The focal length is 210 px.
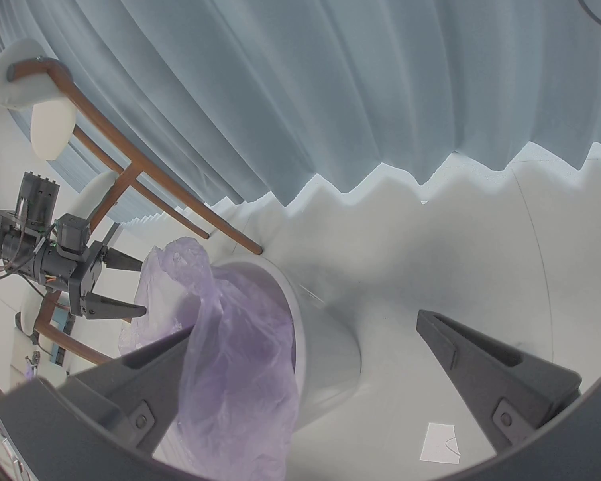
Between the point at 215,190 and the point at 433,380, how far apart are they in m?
0.862

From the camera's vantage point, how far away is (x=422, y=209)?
0.387 m

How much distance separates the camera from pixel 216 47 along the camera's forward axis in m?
0.310

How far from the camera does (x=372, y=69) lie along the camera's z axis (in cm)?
27.4

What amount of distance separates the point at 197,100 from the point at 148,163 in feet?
0.554

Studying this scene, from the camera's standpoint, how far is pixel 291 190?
586 millimetres

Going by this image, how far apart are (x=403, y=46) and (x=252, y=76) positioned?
0.338m

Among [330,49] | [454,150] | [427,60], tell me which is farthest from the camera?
[454,150]

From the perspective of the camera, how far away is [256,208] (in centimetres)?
72.5

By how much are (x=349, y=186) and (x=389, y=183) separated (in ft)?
0.338

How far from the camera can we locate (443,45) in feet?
0.646

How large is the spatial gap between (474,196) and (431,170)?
0.110 m

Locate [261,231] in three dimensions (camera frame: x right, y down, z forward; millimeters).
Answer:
(-123, -25, 641)

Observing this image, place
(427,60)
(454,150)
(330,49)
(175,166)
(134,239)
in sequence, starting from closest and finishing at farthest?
(427,60) < (330,49) < (454,150) < (175,166) < (134,239)

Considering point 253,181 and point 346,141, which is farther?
point 253,181

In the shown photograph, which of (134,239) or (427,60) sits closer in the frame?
(427,60)

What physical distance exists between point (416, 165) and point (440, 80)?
17.9 cm

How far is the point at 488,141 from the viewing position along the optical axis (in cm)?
27.4

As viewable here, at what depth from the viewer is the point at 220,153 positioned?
0.563m

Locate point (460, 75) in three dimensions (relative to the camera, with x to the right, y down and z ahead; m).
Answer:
(0.280, -0.288, 0.225)

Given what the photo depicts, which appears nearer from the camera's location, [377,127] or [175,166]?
[377,127]

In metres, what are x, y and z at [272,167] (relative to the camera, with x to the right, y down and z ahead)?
(-0.077, -0.190, 0.522)

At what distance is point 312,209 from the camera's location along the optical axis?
570 mm
